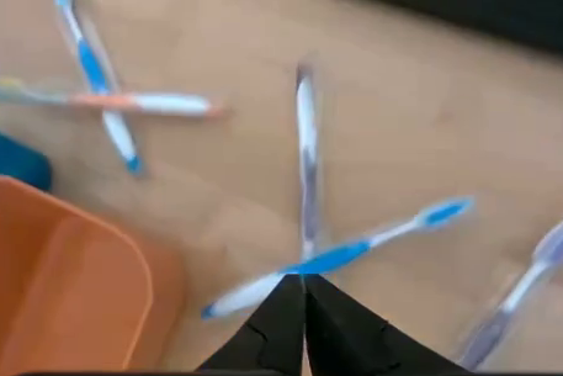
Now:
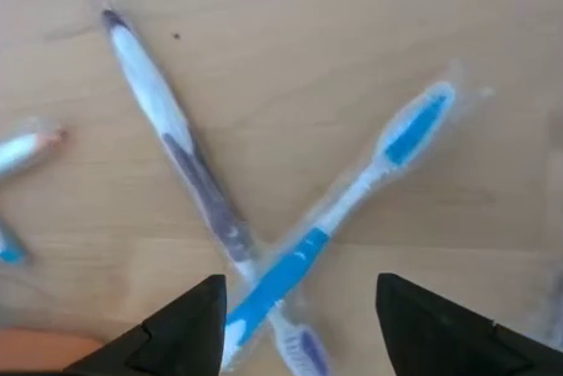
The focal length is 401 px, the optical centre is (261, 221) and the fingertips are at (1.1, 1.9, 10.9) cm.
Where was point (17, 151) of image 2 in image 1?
[190, 105]
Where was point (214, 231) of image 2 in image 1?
[305, 215]
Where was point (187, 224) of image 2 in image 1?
[283, 205]
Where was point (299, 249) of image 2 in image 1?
[349, 248]
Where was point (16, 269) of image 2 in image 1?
[128, 177]
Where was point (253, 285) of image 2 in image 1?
[310, 257]
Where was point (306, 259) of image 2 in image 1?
[349, 255]
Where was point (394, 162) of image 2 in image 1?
[430, 222]
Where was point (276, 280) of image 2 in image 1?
[326, 260]
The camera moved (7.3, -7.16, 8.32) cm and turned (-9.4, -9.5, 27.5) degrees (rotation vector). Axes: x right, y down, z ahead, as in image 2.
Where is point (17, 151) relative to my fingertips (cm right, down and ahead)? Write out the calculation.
Same point in image 1: (190, 105)
Lens distortion: small
Without the rotation = (190, 105) rotated by (9.4, 9.5, -27.5) degrees = (190, 69)
Shift in x = 190 - 17 = 173 px
Pixels from centre = 190 - 261 = -71 px
Depth = (focal length · move right - pixels from centre · move ahead) / shift = (401 · 7.3 - (-71) · 8.32) / 173 = (2927.3 - (-590.72)) / 173 = 3518.02 / 173 = 20.3 cm
Right of the camera ≈ -12.5 cm
Down from the camera ≈ -3.6 cm
Offset = (right, down, depth) - fingertips = (-12.5, -3.6, 20.3) - (1.1, 1.9, 10.9) = (-13.6, -5.5, 9.4) cm
Between the fingers? no
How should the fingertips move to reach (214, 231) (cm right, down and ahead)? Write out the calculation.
Same point in image 1: (305, 215)
Lens distortion: small
Without the rotation = (305, 215) rotated by (9.4, 9.5, -27.5) degrees = (349, 113)
Shift in x = 349 - 214 = 135 px
Pixels from centre = 349 - 261 = 88 px
Depth = (focal length · move right - pixels from centre · move ahead) / shift = (401 · 7.3 - 88 · 8.32) / 135 = (2927.3 - 732.16) / 135 = 2195.14 / 135 = 16.3 cm
Right of the camera = (x - centre x) · depth / focal length = (214 - 261) · 16.3 / 401 = -1.9 cm
Down from the camera = (y - centre y) · depth / focal length = (231 - 221) · 16.3 / 401 = 0.4 cm
Offset = (right, down, depth) - fingertips = (-1.9, 0.4, 16.3) - (1.1, 1.9, 10.9) = (-3.0, -1.5, 5.4) cm
Between the fingers? no
